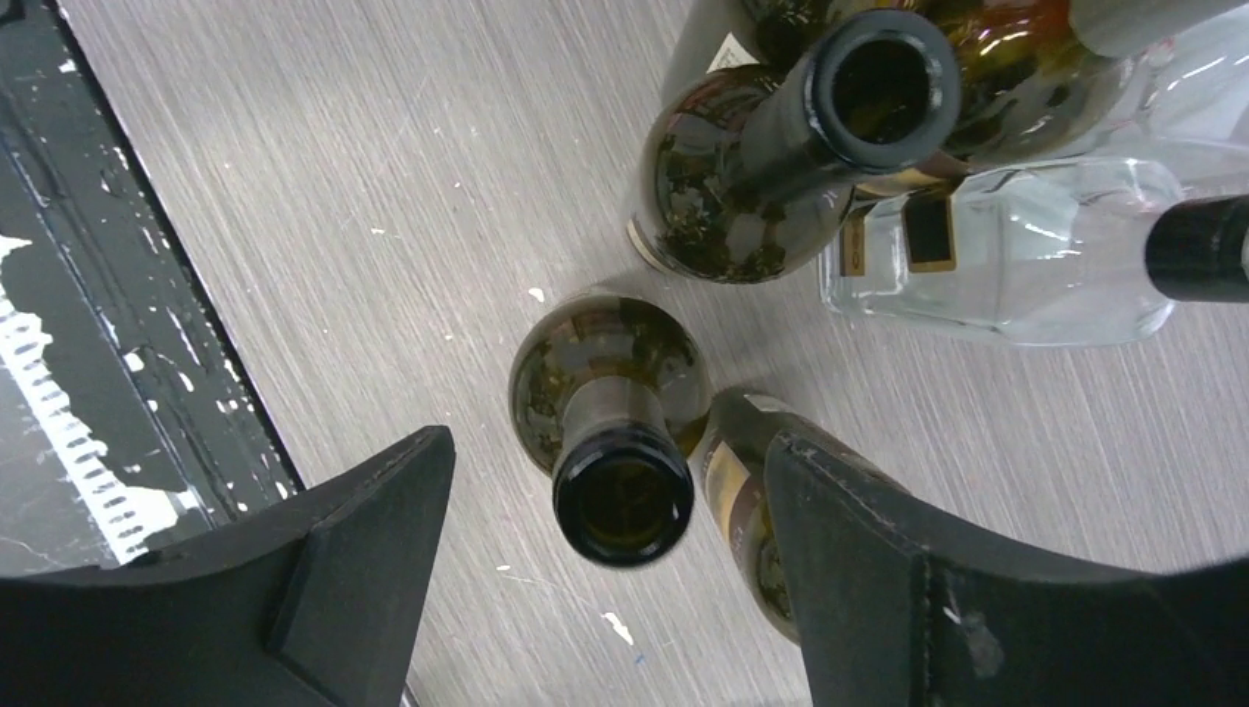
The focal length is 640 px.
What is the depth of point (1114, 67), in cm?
19.4
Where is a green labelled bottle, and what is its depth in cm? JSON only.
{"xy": [1047, 50], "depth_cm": 19.2}
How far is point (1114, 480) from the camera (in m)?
0.437
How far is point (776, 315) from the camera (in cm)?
41.3
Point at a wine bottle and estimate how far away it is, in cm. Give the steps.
Pixel: (999, 261)
Opposite edges: (1035, 164), (1035, 345)
Size in pixels = 345 − 164 = 181 px
Real size ≈ 6.2 cm
Distance from the camera = focal length × real size ÷ size in pixels = 640 × 6.2 ÷ 181 = 21.9 cm
